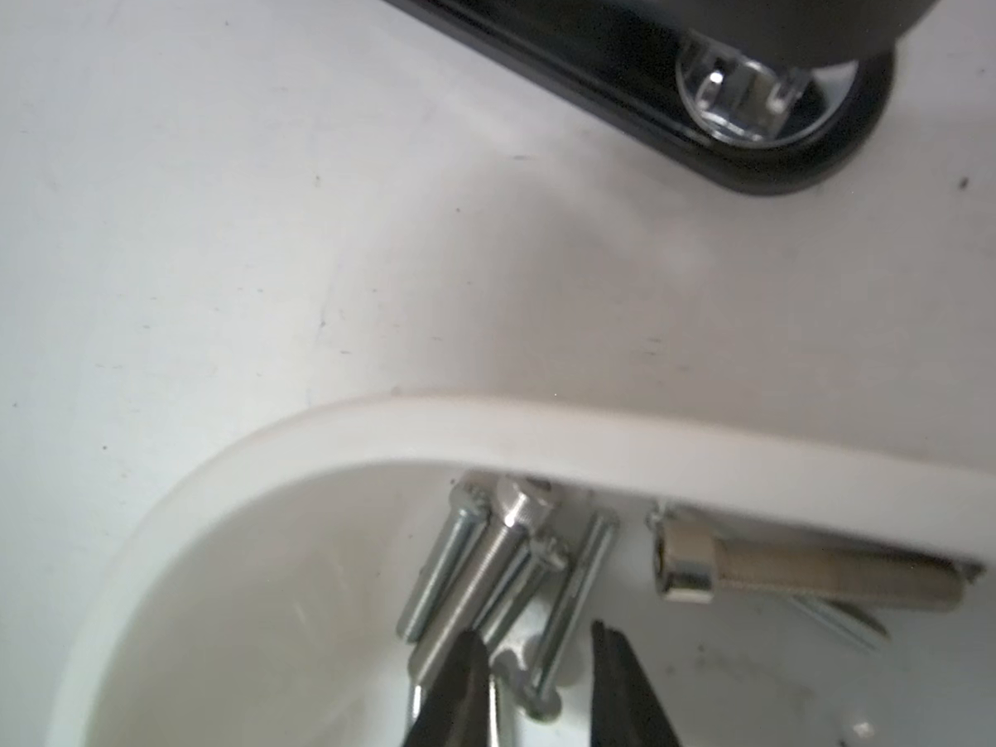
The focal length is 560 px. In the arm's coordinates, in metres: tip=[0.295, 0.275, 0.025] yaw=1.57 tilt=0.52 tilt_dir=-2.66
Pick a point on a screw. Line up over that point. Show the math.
Screw: at (470, 503)
Where the gripper would land: (545, 623)
Error right in the picture ≈ -0.014 m
Error up in the picture ≈ 0.022 m
Picture right, in the arm's axes = (cos(yaw), sin(yaw)) = (cos(1.57), sin(1.57)) = (0.001, 1.000)
Picture up, in the arm's axes = (-sin(yaw), cos(yaw)) = (-1.000, 0.001)
Move = error right · picture right + error up · picture up = -0.014 · (0.001, 1.000) + 0.022 · (-1.000, 0.001) = (-0.022, -0.014) m
Target = tip + move = (0.295, 0.275) + (-0.022, -0.014) = (0.273, 0.261) m
Distance to move = √((-0.022)² + (-0.014)²) = 0.026 m
Lined up to begin with (within 0.02 m)? 0.026 ≥ 0.02, so no
